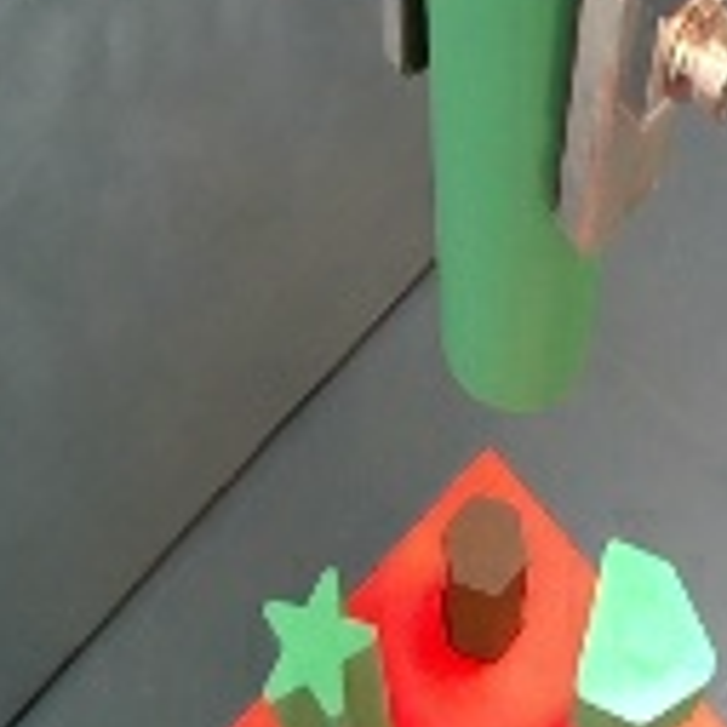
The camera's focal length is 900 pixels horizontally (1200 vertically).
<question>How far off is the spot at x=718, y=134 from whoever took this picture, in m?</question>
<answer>0.547</answer>
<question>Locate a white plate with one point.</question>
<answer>can't see any white plate</answer>
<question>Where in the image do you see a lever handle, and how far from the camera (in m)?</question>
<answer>no lever handle in this image</answer>
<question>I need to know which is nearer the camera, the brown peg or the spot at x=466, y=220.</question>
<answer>spot at x=466, y=220</answer>
